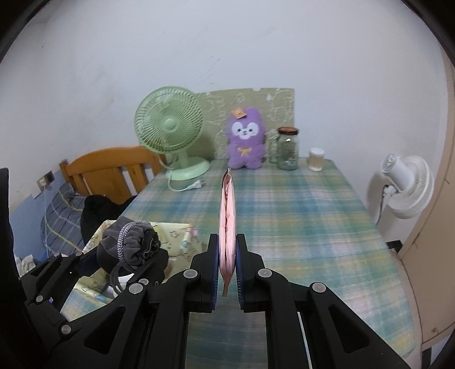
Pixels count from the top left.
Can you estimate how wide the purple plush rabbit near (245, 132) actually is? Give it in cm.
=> I'd put it at 12.4cm.
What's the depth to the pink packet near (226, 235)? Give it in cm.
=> It's roughly 10.9cm from the lens.
